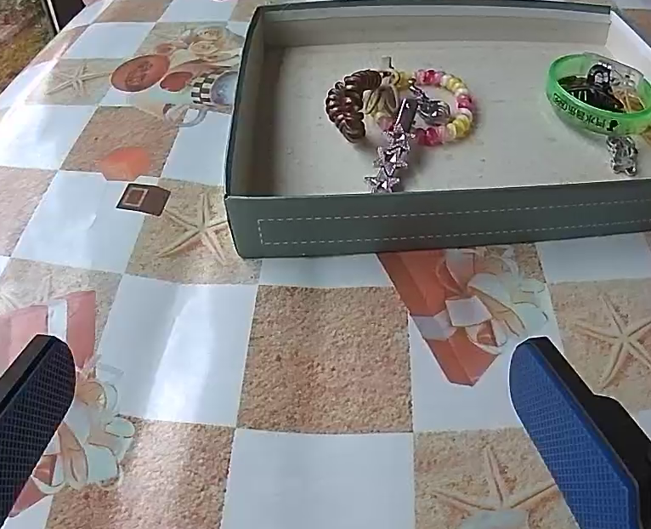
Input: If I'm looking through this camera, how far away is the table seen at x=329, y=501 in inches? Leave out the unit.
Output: 6.5
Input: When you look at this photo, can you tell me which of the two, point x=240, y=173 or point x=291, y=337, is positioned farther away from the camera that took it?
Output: point x=240, y=173
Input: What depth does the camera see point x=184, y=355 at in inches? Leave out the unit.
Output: 7.9
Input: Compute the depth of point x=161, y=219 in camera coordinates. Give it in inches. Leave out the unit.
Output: 9.8
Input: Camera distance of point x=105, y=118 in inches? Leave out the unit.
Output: 11.9
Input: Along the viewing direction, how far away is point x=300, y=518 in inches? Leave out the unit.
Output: 6.3
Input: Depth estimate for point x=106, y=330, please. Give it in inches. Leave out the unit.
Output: 8.1
